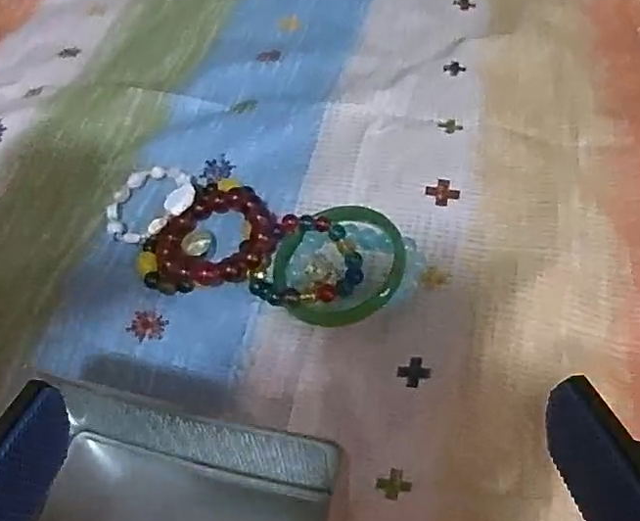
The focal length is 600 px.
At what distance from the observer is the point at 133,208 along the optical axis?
1.197 feet

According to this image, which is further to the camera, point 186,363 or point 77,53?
point 77,53

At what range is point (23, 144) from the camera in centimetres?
40.1

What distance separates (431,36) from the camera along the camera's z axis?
450 millimetres

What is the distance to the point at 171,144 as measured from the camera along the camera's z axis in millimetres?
395

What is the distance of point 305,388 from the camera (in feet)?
0.95

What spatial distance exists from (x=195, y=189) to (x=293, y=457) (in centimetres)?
19.9

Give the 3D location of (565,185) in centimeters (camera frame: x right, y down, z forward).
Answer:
(15.0, -4.5, 34.7)

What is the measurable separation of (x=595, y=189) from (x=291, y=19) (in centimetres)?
28.2

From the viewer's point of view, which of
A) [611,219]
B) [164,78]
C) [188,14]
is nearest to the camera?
[611,219]

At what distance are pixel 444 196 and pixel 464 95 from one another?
9.3 centimetres

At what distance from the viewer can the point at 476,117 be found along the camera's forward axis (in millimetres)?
386

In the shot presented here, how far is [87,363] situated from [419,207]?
0.21m

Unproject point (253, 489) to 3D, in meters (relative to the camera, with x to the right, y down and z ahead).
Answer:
(-0.030, 0.104, 0.258)

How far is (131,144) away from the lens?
1.306 feet

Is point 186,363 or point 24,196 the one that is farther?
point 24,196

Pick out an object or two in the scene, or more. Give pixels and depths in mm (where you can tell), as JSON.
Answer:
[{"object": "cloth", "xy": [613, 174], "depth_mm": 350}, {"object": "bangle", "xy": [343, 267]}]

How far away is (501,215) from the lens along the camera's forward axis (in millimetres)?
338
